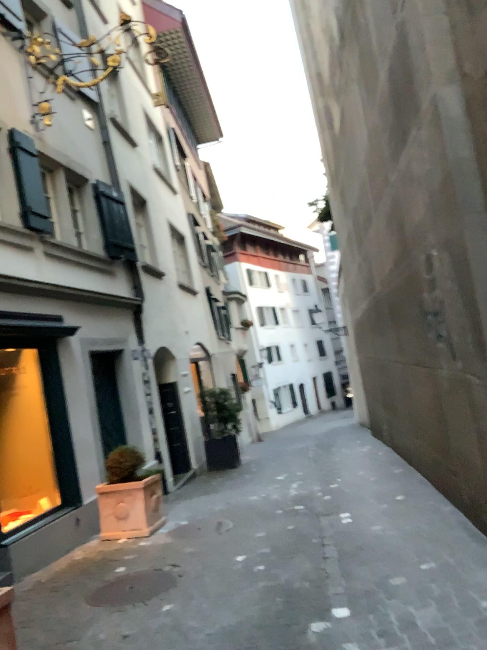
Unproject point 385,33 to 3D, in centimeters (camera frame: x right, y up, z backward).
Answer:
(112, 222, -424)

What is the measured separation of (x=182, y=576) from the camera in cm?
411

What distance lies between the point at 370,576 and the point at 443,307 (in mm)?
1851

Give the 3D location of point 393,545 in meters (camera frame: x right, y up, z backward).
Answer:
(1.11, -1.67, -3.99)

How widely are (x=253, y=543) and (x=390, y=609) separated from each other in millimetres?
1839

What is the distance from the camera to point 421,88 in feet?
11.1

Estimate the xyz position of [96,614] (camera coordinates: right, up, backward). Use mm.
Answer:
(-967, -1963, -3607)

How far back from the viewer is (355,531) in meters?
4.53

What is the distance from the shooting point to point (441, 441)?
458 cm

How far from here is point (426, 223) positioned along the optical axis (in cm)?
381

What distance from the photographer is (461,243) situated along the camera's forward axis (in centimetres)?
312

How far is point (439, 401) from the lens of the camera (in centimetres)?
453

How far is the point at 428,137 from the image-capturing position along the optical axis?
3369mm

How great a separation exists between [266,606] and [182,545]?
181cm

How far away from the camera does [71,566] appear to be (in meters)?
4.88
